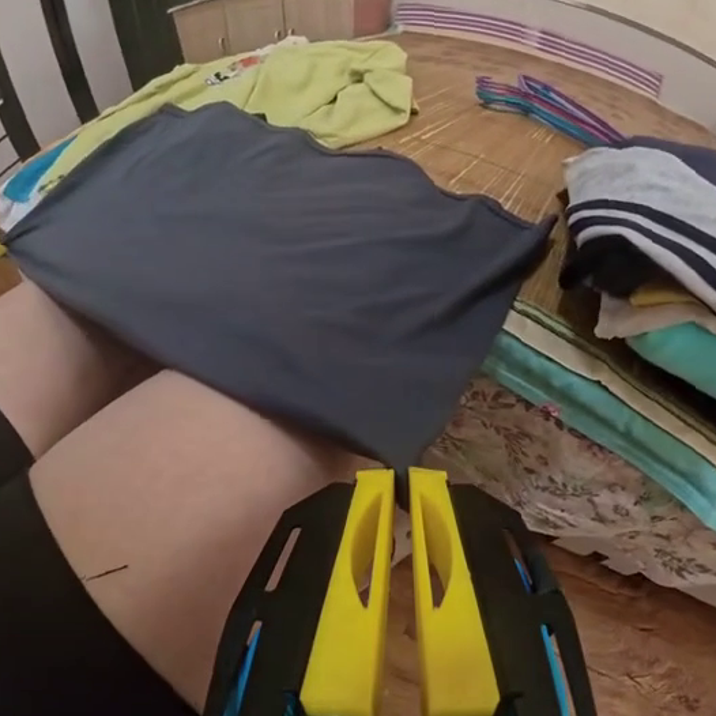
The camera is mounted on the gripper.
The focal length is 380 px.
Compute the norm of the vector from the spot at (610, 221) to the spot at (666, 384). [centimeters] 17.6 centimeters
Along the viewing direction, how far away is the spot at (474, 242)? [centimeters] The depth is 35.2 centimeters.
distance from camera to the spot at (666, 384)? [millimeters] Its depth is about 298 millimeters.
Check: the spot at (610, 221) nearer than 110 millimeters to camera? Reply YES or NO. NO
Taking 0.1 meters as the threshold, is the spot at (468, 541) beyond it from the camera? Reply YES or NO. NO
